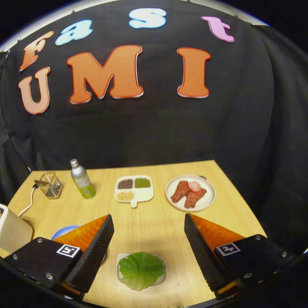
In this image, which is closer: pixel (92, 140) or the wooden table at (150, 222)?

the wooden table at (150, 222)

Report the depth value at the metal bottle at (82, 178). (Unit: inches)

roughly 18.4 inches

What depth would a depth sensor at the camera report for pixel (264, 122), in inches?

roughly 23.9 inches

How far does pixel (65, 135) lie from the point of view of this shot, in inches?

roughly 25.8 inches

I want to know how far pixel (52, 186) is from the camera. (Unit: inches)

roughly 18.7 inches

